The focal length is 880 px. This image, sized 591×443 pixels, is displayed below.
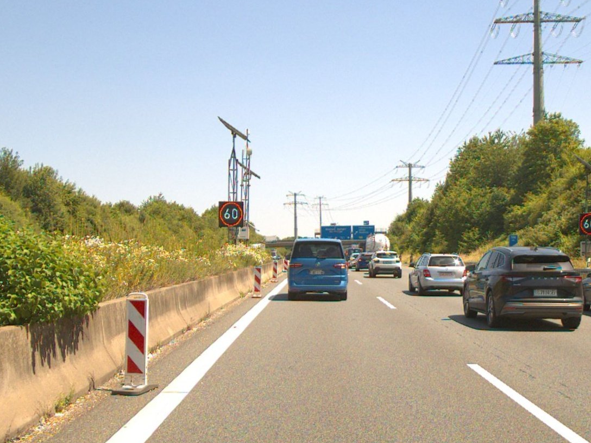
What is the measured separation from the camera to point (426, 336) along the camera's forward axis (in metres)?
15.4

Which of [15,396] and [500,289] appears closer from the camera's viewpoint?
[15,396]

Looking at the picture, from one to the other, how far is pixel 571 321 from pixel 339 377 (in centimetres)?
865

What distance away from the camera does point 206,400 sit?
885 cm

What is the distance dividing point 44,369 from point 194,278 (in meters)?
11.6

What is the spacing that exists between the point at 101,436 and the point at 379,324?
11816 millimetres

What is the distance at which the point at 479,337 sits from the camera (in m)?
15.3

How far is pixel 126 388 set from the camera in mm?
9381

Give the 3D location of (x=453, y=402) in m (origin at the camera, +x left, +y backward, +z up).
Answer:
(-1.60, -8.78, -1.74)

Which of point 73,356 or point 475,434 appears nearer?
point 475,434

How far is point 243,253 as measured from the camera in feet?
124

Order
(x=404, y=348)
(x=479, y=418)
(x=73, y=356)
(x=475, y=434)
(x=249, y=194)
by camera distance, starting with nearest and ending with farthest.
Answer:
(x=475, y=434), (x=479, y=418), (x=73, y=356), (x=404, y=348), (x=249, y=194)

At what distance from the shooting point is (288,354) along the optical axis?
12788 millimetres

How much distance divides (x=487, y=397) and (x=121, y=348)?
4.87 meters

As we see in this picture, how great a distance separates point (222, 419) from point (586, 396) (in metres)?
3.96

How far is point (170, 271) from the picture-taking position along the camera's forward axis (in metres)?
17.8

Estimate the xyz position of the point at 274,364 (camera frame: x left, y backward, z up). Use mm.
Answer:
(281, -11907, -1847)

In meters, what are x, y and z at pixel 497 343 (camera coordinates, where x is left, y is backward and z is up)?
(-3.35, -14.41, -1.93)

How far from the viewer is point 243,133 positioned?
39.5m

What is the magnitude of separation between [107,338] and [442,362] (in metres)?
4.38

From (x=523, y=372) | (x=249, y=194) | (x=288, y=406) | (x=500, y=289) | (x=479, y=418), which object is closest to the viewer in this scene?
(x=479, y=418)

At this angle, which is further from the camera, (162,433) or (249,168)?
(249,168)

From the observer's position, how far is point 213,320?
1896cm
